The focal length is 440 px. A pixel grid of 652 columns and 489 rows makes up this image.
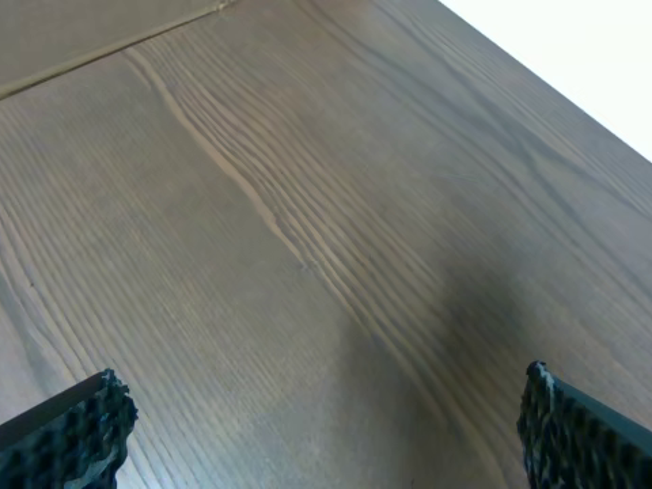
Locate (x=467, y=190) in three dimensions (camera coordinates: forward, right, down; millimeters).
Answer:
(406, 131, -50)

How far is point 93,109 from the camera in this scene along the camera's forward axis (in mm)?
402

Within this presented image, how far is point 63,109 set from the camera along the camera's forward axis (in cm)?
39.9

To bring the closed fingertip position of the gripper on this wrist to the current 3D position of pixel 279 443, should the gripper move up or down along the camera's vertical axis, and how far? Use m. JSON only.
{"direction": "down", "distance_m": 0.098}

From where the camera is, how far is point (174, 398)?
11.72 inches

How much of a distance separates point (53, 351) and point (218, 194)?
167mm

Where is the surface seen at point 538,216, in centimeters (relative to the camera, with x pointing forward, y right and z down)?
(40.1, 19.5, -2.6)

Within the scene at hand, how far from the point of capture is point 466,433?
0.307m

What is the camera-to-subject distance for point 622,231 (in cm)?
40.4

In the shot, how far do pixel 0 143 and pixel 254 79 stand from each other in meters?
0.232

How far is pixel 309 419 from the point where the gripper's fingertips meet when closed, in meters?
0.223

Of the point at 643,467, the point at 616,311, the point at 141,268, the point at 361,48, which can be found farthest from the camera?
the point at 361,48

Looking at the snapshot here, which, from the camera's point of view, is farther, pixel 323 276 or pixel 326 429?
pixel 323 276

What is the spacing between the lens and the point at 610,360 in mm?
343

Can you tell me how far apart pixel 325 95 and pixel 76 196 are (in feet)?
0.804

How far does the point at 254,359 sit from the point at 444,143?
27.1 cm

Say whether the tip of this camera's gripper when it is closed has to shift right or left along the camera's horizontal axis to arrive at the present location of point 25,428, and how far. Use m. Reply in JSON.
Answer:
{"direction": "left", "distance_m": 0.048}

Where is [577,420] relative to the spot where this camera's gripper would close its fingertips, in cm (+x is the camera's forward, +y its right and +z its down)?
(-1.4, 4.7, -0.1)

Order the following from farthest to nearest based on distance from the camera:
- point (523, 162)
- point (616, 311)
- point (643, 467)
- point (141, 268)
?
point (523, 162)
point (616, 311)
point (141, 268)
point (643, 467)

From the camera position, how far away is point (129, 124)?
40.0cm

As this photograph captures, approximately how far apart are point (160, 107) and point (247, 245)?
167 mm

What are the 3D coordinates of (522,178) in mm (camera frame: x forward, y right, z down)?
(420, 188, -63)

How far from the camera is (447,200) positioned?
39.8cm

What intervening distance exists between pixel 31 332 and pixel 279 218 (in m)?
0.197

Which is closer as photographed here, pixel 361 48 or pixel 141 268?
pixel 141 268

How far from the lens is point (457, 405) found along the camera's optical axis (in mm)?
315

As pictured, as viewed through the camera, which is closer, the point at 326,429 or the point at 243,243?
the point at 326,429
